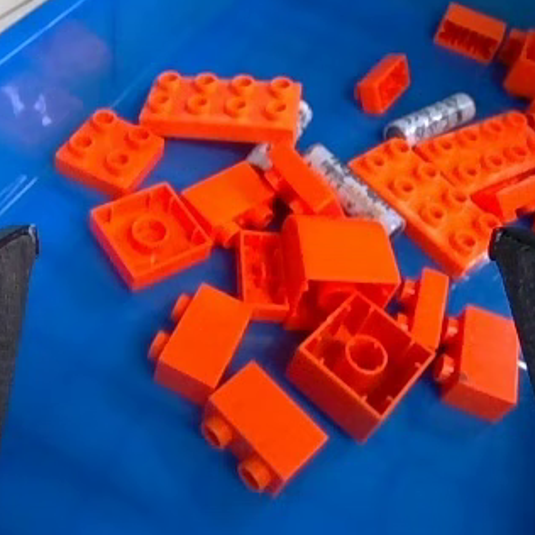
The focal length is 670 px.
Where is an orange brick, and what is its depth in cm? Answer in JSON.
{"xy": [251, 419], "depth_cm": 18.4}
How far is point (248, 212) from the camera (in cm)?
23.8
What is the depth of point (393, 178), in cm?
26.5
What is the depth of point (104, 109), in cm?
27.3
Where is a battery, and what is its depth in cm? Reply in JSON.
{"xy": [454, 110], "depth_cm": 29.0}
